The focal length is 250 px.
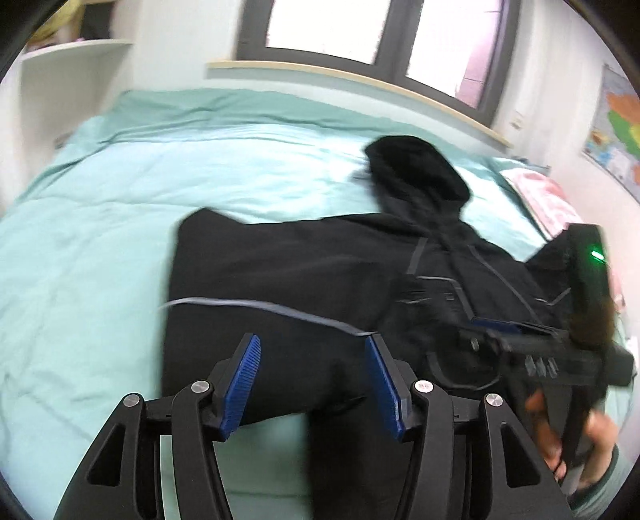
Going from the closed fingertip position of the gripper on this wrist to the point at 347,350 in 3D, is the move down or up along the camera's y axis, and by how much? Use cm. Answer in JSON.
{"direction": "down", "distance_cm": 2.8}

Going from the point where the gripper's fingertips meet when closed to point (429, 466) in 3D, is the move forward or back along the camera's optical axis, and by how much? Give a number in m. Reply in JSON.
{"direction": "back", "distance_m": 0.090}

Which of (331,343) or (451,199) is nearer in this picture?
(331,343)

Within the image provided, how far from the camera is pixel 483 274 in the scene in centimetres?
35.5

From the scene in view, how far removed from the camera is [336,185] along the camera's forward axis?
17.57 inches

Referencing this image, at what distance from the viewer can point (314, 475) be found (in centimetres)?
12.8

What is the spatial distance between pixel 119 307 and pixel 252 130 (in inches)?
22.15

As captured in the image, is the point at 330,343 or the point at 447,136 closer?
the point at 330,343

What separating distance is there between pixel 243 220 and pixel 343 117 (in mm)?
627

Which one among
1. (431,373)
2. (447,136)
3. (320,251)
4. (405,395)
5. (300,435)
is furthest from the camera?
(447,136)

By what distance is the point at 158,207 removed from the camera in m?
0.300

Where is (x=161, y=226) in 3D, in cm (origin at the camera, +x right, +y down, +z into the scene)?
(-20.1, -5.9, 27.3)

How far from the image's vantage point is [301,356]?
176 millimetres

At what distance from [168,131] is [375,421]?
2.519 ft

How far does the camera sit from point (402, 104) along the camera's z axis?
29.13 inches

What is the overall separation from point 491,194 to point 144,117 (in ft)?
3.969

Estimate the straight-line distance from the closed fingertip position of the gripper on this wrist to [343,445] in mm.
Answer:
93

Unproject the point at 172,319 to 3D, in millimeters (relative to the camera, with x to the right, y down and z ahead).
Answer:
(-118, 39, 176)

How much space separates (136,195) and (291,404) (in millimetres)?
380

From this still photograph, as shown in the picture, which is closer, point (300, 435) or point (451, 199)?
point (300, 435)

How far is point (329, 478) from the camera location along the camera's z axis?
0.126 meters

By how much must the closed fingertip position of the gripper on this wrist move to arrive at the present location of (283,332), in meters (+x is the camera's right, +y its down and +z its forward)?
(-0.026, 0.013, 0.057)

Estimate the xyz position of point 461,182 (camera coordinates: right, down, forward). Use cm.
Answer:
(32.6, -20.0, 46.5)

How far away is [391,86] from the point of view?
68.3 centimetres

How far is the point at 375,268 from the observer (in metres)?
0.255

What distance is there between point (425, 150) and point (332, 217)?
29.9cm

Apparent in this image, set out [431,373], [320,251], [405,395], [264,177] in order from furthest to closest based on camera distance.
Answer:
[264,177] → [320,251] → [431,373] → [405,395]
